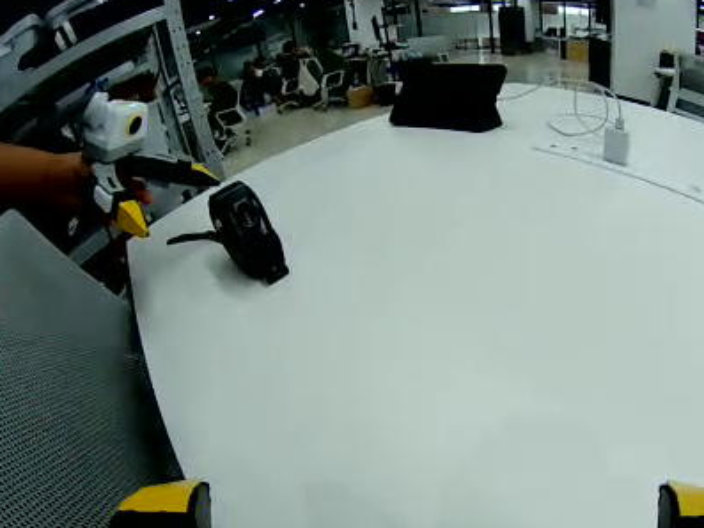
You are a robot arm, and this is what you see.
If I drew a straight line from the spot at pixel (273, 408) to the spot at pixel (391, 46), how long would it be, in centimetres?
566.6 cm
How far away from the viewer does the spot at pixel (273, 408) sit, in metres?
0.236 m
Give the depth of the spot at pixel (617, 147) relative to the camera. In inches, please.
16.4 in
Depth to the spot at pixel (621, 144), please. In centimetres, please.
40.9 cm
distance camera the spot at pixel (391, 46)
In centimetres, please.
483.4 cm
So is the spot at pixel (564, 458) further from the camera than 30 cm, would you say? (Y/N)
N
